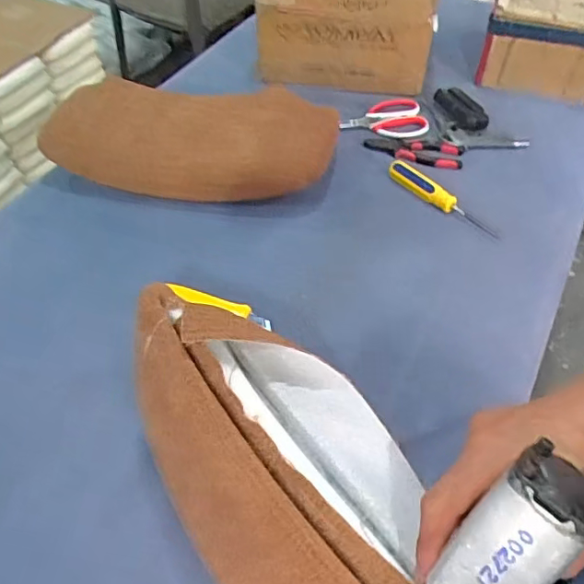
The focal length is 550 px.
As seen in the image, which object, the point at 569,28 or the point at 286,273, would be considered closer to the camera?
the point at 286,273

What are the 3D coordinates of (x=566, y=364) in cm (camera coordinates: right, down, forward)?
(74.9, 19.7, 148.6)

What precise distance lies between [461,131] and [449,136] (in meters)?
0.024

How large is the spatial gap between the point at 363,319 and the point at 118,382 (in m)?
0.303

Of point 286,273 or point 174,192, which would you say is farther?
point 174,192

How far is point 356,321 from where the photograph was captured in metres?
0.683

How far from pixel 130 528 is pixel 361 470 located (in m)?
0.253

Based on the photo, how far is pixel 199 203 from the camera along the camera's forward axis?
805 millimetres

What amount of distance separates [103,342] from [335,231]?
344 mm

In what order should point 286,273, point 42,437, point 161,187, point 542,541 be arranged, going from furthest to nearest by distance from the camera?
1. point 161,187
2. point 286,273
3. point 42,437
4. point 542,541

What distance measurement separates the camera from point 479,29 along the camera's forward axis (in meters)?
1.119

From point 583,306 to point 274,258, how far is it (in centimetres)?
129.2

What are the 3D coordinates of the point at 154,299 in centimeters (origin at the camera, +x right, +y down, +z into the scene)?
(-11.0, 0.6, 43.6)

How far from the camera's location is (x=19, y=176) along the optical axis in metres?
1.624

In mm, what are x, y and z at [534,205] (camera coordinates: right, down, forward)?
(360, -128, 810)

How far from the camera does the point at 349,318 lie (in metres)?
0.686

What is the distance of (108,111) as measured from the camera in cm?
85.5

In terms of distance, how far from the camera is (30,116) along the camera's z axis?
64.36 inches

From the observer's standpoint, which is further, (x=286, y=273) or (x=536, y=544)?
(x=286, y=273)

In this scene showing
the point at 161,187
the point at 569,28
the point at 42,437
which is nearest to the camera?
the point at 42,437

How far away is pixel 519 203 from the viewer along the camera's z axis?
31.88 inches

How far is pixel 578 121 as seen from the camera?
0.912 meters

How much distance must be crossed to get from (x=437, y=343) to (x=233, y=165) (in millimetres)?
369
